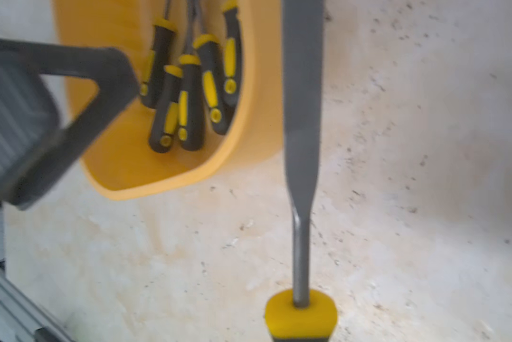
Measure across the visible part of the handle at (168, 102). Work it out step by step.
Real size: about 6.2 cm
Opposite edges: (158, 152), (176, 66)
Size in the image = sqrt((176 - 158)^2 + (152 - 66)^2) = 88 px
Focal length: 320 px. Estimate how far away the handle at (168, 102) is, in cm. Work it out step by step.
Depth = focal length * real size / size in the image = 320 * 6.2 / 88 = 22.5 cm
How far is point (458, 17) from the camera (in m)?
0.148
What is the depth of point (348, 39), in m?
0.177
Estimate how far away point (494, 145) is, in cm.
14.6
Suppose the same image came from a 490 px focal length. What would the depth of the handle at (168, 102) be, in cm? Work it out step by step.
Depth = focal length * real size / size in the image = 490 * 6.2 / 88 = 34.5 cm
